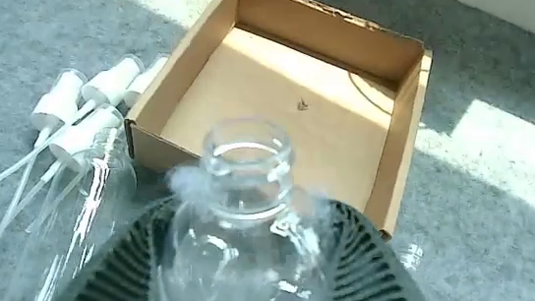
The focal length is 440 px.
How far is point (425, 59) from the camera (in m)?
0.305
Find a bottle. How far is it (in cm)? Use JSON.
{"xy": [242, 282], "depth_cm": 10.5}
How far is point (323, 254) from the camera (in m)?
0.105
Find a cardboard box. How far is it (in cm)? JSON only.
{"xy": [281, 57], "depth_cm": 34.1}
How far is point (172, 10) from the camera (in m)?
0.355
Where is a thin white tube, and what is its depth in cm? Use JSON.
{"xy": [89, 105], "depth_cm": 27.3}
